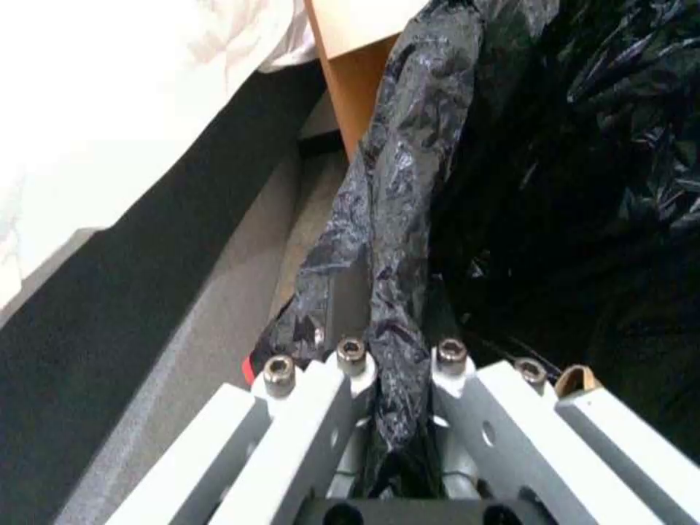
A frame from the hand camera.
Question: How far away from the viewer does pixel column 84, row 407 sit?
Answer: 30.4 centimetres

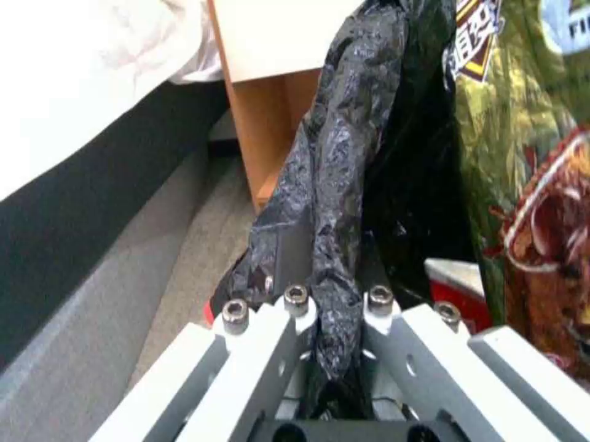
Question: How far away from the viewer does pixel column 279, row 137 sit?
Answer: 79.3 centimetres

